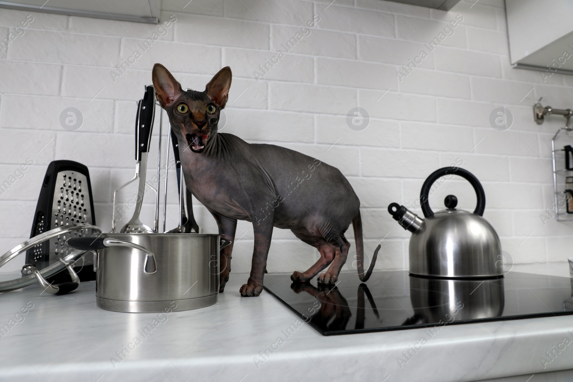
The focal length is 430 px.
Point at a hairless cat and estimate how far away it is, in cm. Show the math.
Location: (259, 185)
Edge pixels: (152, 77), (365, 280)
Size in the image = sqrt((365 - 152)^2 + (280 - 77)^2) = 294 px
Physical size ≈ 48.9 cm
Depth = focal length * physical size / size in the image = 430 * 48.9 / 294 = 71.5 cm
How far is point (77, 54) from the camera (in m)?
0.980
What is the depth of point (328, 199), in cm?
78.9
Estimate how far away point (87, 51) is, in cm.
98.6
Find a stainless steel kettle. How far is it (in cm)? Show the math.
Location: (451, 235)
Edge pixels: (420, 192), (490, 276)
Size in the image = sqrt((490 - 420)^2 + (276 - 192)^2) = 109 px
Physical size ≈ 23.0 cm
Depth = focal length * physical size / size in the image = 430 * 23.0 / 109 = 90.7 cm
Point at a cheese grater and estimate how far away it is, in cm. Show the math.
Location: (61, 213)
Edge pixels: (56, 281), (68, 160)
Size in the image = sqrt((68 - 56)^2 + (281 - 160)^2) = 122 px
Physical size ≈ 23.4 cm
Depth = focal length * physical size / size in the image = 430 * 23.4 / 122 = 82.5 cm
